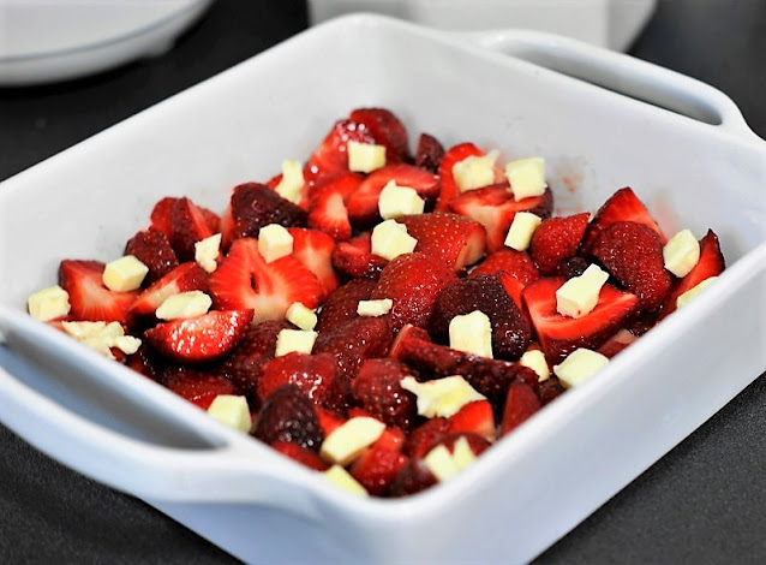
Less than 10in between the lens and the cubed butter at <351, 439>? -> No.
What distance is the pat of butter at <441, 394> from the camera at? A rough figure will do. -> Approx. 58cm.
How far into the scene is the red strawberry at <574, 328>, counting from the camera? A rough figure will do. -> Approx. 63cm.
